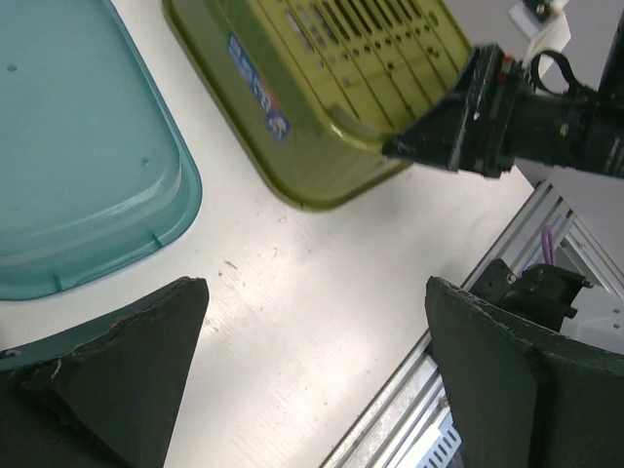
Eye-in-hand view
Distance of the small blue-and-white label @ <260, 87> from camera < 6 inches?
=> No
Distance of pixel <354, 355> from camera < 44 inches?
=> Yes
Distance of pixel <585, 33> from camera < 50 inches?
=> Yes
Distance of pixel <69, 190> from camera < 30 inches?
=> Yes
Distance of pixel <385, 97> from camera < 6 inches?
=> No
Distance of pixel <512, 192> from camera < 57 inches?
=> Yes
